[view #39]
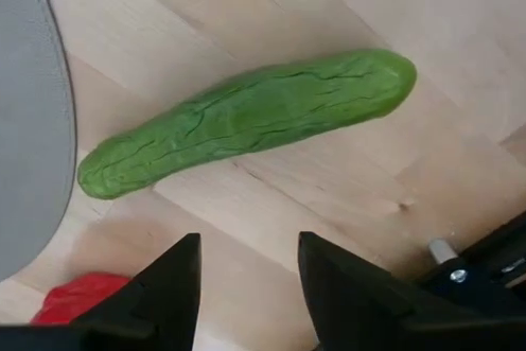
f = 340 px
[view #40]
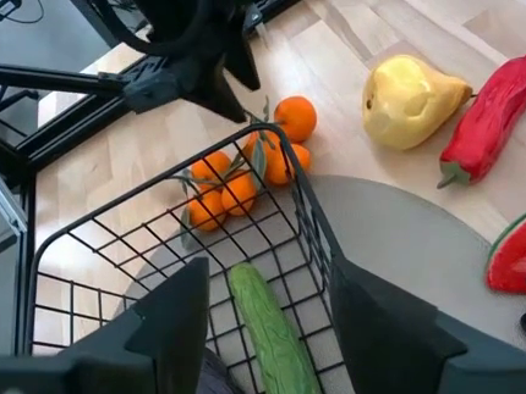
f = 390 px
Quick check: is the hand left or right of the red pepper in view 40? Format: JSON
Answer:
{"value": "left"}
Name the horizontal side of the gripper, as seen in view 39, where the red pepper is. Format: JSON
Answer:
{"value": "left"}
